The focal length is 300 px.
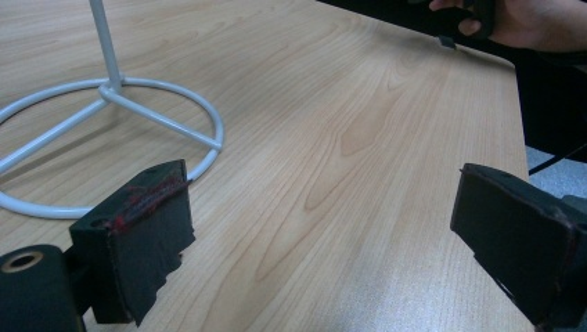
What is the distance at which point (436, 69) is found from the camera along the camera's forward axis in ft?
1.186

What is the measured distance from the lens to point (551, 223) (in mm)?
62

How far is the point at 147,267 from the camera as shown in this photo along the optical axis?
0.070 meters

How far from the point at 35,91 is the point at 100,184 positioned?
11.4 cm

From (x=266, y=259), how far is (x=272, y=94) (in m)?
0.157

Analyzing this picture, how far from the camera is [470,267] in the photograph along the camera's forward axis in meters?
0.157

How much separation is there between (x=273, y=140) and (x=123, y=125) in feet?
0.330

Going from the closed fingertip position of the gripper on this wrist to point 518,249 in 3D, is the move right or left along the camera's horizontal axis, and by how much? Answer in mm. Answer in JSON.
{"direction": "right", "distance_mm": 43}

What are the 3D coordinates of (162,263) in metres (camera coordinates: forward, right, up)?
(0.077, -0.034, -0.025)

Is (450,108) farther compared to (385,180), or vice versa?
(450,108)

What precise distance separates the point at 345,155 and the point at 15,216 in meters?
0.184

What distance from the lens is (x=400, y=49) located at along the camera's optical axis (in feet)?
1.313

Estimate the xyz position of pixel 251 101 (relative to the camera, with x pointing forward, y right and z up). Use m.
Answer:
(0.245, -0.035, 0.053)

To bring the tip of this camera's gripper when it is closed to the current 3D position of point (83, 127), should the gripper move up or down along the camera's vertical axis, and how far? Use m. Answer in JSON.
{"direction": "up", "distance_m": 0.032}

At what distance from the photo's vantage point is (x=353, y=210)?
0.571 ft

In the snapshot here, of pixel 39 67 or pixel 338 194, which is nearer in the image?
pixel 338 194

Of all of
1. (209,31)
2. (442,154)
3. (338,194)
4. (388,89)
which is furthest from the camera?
(209,31)

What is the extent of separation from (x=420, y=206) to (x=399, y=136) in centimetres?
7.4

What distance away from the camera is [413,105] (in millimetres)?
282

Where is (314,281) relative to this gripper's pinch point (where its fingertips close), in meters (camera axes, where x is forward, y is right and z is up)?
(0.025, 0.000, -0.046)

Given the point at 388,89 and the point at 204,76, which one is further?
the point at 388,89

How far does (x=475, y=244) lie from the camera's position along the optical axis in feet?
0.278

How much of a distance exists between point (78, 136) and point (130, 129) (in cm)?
3.0

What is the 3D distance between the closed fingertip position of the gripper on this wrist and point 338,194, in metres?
0.072

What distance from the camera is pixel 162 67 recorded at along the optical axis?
267 millimetres

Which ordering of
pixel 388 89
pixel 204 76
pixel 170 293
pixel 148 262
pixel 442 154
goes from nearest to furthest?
pixel 148 262 < pixel 170 293 < pixel 442 154 < pixel 204 76 < pixel 388 89

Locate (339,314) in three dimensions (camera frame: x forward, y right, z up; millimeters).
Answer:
(129, 20, -64)
